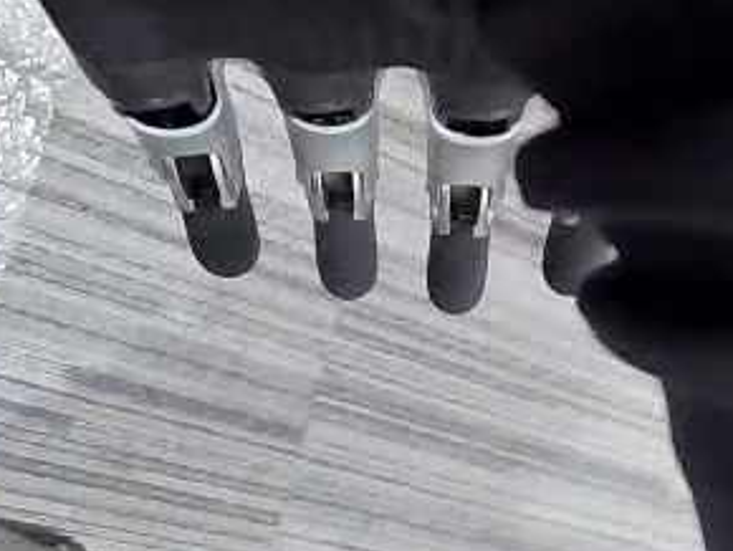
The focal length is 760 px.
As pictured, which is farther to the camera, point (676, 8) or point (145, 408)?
point (145, 408)

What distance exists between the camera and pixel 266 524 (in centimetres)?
55.2

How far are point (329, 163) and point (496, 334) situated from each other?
0.507 m

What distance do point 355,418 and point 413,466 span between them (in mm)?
67

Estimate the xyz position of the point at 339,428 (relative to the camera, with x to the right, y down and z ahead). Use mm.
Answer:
(-20, 118, 581)

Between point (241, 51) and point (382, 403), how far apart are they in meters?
0.518

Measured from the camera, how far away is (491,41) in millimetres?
71

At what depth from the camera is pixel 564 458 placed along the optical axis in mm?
671

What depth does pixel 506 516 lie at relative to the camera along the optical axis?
640 mm

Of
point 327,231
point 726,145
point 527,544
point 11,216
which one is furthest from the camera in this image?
point 527,544

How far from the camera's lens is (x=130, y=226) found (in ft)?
1.747

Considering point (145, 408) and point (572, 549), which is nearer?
point (145, 408)

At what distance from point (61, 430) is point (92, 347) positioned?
0.057 metres

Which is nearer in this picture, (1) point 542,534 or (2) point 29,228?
(2) point 29,228

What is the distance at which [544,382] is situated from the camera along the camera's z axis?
0.666m

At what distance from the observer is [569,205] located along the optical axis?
2.68 inches

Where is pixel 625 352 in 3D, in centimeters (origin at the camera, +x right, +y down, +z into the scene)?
(2.3, 0.7, 6.7)

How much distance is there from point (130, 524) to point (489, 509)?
29.2 cm

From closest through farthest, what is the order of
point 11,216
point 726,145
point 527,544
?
point 726,145 < point 11,216 < point 527,544

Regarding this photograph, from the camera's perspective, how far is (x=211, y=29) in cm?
9.3

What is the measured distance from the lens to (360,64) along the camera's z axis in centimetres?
9.7

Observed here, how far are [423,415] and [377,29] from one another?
0.546 metres

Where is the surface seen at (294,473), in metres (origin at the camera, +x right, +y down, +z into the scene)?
(-0.053, 0.149, 0.563)
